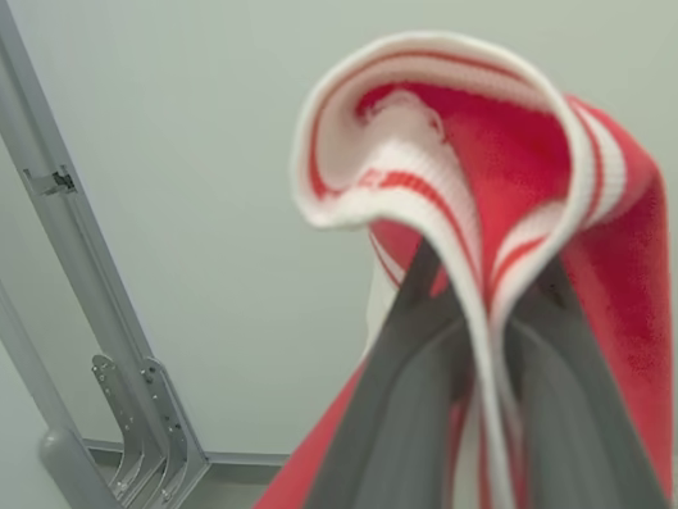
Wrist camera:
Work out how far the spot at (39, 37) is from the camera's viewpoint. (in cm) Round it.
64 cm
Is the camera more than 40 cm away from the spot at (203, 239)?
yes
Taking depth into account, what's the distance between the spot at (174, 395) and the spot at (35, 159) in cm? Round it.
33 cm
